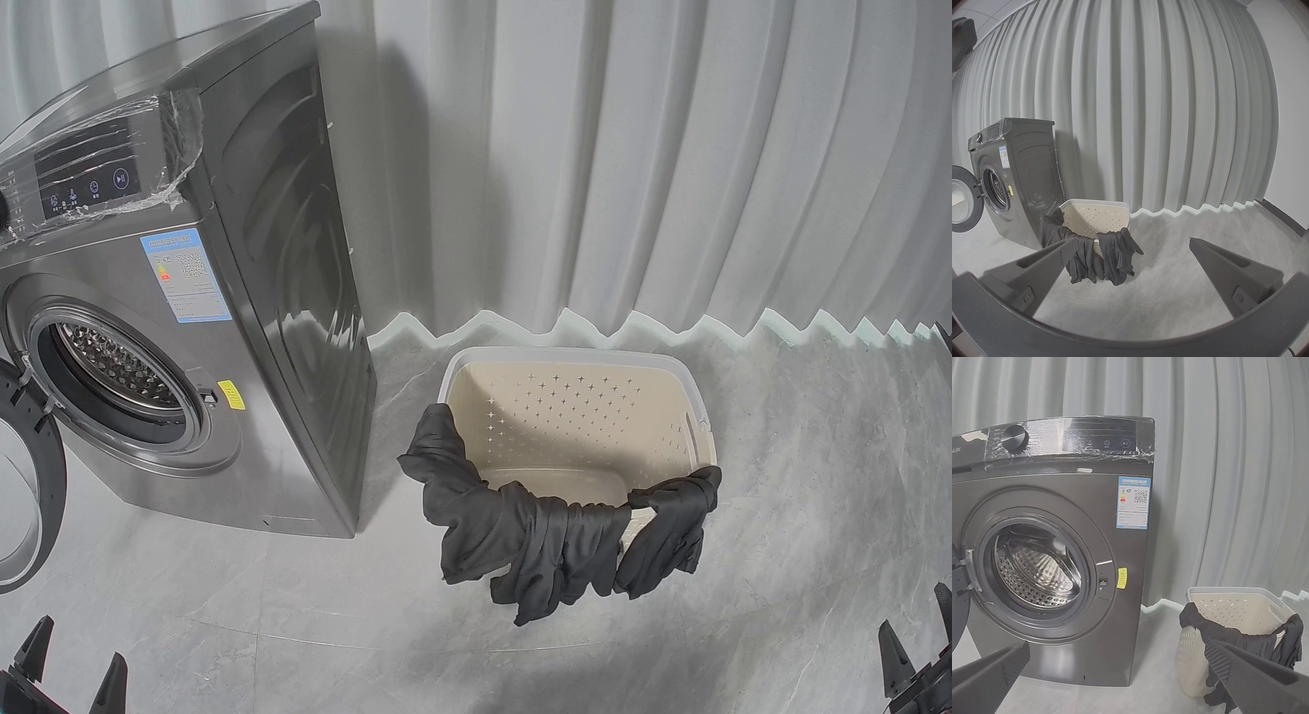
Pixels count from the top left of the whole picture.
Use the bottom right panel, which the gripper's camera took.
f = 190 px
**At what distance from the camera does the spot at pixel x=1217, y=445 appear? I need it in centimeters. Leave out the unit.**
95

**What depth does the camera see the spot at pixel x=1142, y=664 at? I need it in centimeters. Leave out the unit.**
68

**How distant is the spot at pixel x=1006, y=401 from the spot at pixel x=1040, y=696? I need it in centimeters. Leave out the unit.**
133

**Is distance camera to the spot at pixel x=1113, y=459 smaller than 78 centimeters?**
Yes

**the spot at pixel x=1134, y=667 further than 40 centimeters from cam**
Yes

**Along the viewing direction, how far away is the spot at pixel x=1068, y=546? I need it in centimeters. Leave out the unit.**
41

